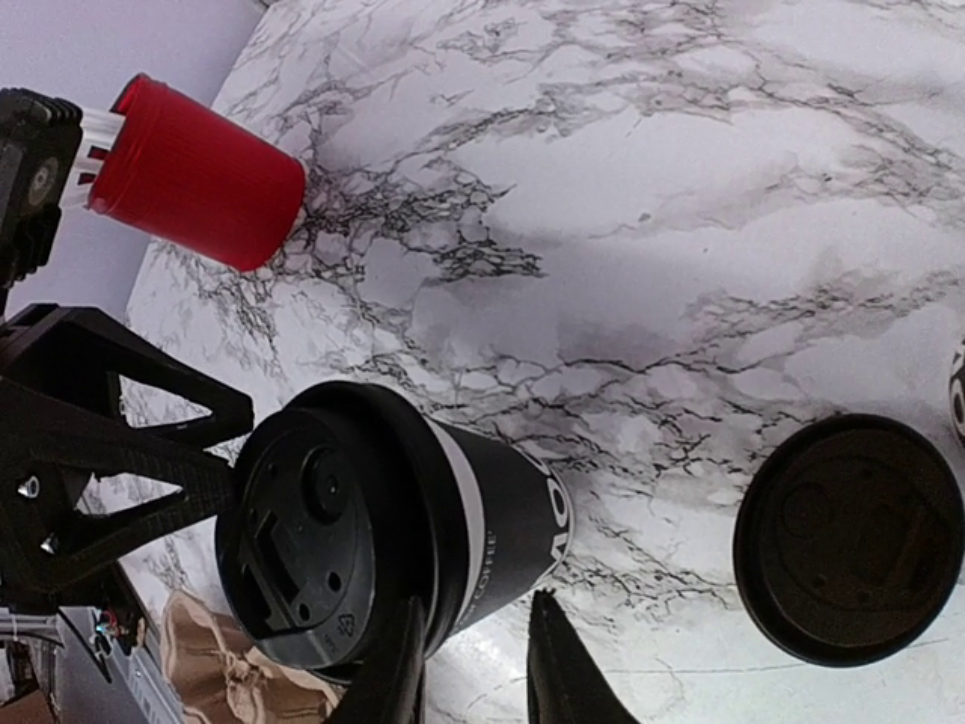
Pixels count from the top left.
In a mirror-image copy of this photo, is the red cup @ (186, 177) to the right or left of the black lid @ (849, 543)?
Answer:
right
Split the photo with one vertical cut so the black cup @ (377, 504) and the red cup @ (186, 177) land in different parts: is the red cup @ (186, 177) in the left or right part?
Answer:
left
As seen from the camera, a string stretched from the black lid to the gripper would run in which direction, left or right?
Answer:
left
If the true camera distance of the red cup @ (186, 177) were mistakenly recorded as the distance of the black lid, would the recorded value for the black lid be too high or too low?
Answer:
too high
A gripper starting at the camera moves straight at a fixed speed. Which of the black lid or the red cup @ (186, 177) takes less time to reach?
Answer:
the black lid
